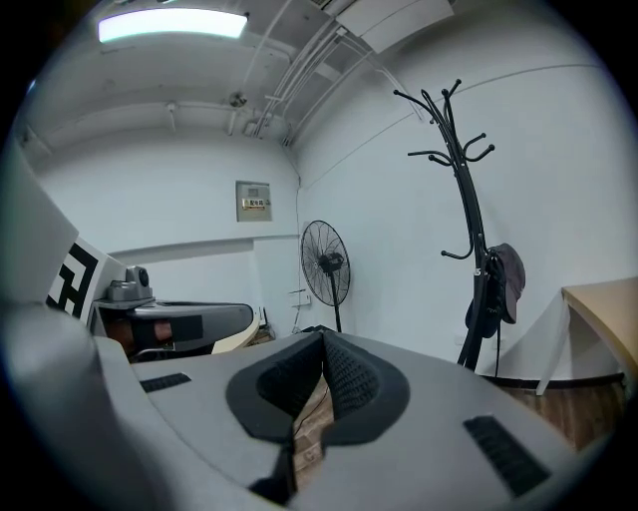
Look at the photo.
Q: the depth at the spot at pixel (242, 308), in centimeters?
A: 13.1cm
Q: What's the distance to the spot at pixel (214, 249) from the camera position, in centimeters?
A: 172.9cm
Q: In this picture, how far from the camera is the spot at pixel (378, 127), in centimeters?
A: 115.2cm
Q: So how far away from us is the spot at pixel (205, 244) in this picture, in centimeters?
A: 166.7cm
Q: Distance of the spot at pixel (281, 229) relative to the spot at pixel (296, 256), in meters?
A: 0.472m
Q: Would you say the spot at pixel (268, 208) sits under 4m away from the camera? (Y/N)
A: Y
